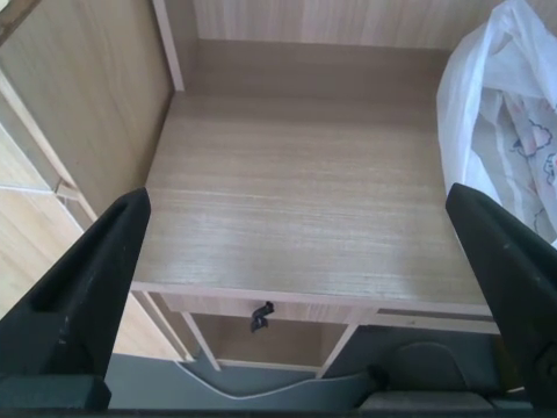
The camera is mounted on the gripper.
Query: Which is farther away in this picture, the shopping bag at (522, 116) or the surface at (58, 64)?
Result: Probably the shopping bag at (522, 116).
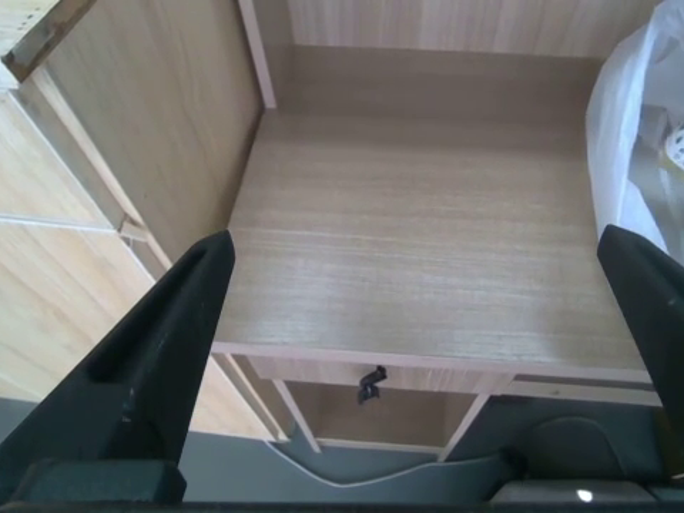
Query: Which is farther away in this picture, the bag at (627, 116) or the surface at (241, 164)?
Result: Probably the surface at (241, 164).
